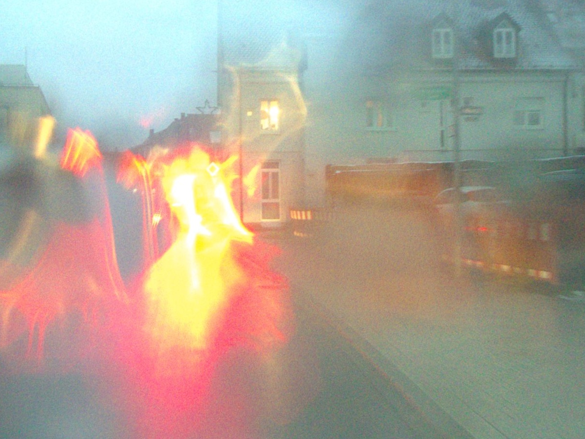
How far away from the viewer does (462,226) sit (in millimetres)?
14206

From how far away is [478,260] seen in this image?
47.8ft

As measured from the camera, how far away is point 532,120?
36554 millimetres

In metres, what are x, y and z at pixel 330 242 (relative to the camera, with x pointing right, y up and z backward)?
(1.11, -0.66, -23.74)

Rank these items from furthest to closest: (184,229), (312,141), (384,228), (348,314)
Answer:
(312,141)
(184,229)
(384,228)
(348,314)

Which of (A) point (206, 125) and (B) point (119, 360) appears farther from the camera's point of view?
(A) point (206, 125)

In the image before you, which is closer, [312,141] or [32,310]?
[32,310]

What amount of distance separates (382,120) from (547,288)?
24149 mm

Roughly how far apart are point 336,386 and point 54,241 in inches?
1328

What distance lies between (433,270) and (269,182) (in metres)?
20.1

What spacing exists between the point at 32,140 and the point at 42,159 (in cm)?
190

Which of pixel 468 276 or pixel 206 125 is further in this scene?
pixel 206 125

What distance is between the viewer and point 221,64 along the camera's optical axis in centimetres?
4252

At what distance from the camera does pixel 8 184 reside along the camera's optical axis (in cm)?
7087

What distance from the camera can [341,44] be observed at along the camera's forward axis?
3490 centimetres

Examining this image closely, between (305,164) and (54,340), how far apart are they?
2705 centimetres

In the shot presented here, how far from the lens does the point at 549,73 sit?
119 feet

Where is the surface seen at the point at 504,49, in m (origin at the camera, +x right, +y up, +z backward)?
(9.71, 7.40, -36.45)

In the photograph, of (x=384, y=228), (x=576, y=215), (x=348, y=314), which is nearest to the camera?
(x=348, y=314)

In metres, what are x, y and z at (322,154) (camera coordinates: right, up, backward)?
(1.31, 2.73, -34.77)

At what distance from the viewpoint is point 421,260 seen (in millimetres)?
16937

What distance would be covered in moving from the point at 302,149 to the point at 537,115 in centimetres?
1091

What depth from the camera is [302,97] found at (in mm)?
35158
